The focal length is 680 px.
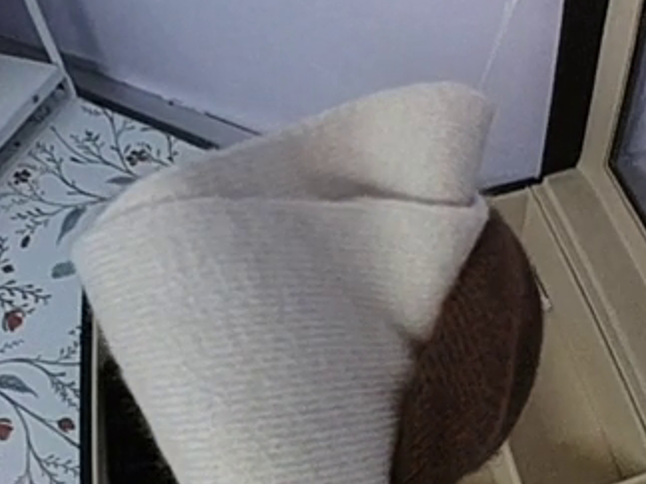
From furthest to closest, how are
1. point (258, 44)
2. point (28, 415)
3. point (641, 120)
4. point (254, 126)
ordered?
point (254, 126) → point (258, 44) → point (28, 415) → point (641, 120)

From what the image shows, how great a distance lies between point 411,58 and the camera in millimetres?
354

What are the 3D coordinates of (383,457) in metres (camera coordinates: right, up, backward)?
(0.007, -0.024, -0.073)

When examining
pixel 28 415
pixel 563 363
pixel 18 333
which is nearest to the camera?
pixel 563 363

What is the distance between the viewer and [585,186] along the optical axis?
329 millimetres

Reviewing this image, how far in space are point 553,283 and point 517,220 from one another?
0.040m

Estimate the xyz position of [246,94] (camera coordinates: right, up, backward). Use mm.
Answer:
(-54, 102, -464)

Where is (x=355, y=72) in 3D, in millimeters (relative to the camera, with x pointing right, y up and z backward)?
(19, 98, -387)

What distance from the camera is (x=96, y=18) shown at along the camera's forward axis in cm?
49.8

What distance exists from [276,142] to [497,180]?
314 millimetres

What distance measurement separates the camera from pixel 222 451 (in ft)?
0.227

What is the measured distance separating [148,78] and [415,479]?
1.619ft

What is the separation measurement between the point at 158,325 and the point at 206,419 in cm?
1.2

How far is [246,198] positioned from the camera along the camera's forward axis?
82mm

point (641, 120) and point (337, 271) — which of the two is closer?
point (337, 271)

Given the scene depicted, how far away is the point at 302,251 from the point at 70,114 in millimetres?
482

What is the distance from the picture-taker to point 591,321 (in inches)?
11.76

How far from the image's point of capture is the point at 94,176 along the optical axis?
0.461 metres

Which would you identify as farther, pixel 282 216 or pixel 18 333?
pixel 18 333

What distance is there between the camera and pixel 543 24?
11.47 inches

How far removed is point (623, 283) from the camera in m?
0.293

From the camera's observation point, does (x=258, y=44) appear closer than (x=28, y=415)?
No

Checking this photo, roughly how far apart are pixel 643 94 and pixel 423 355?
9.43 inches
